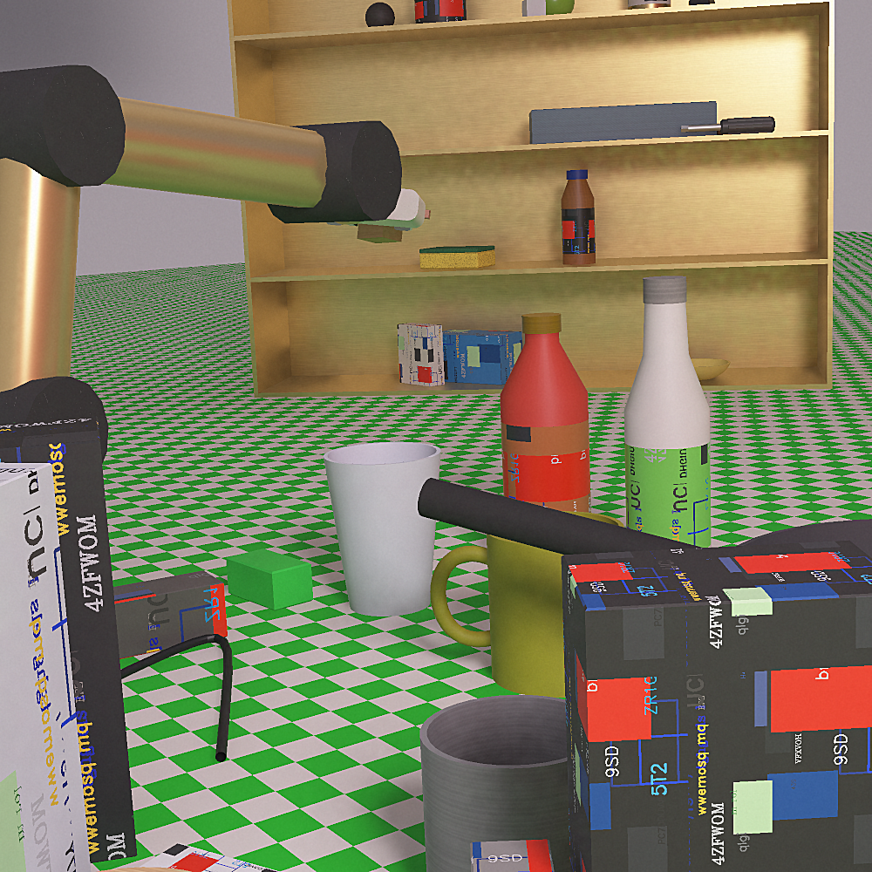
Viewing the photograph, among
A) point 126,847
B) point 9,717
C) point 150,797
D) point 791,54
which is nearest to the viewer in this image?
point 9,717

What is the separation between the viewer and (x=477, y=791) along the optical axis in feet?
1.826

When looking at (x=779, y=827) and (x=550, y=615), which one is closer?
(x=779, y=827)

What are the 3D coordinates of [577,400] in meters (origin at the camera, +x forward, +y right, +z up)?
(1.059, 0.107, 0.027)

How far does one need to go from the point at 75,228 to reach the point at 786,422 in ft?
3.131

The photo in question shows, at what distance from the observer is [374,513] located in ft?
3.228

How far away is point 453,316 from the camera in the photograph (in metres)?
2.167

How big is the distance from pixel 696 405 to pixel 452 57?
1254 millimetres

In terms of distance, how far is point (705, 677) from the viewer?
42.3 cm

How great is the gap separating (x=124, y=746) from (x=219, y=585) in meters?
0.320

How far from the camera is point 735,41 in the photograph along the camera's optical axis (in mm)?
2016

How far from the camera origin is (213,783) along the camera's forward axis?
73.8 centimetres

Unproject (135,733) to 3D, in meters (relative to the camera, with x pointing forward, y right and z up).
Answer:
(0.810, -0.173, -0.171)

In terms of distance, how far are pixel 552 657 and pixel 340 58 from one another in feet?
4.878

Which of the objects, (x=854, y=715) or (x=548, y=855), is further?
(x=548, y=855)

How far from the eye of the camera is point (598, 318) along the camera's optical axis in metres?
2.126

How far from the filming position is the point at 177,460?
5.302 ft
